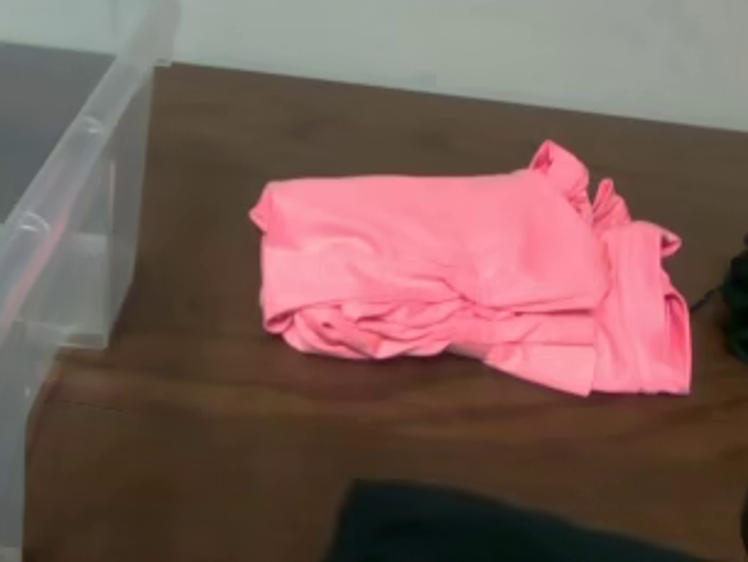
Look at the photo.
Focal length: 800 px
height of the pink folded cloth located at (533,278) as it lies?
about 5.2 cm
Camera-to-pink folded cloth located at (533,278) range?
about 35.4 cm
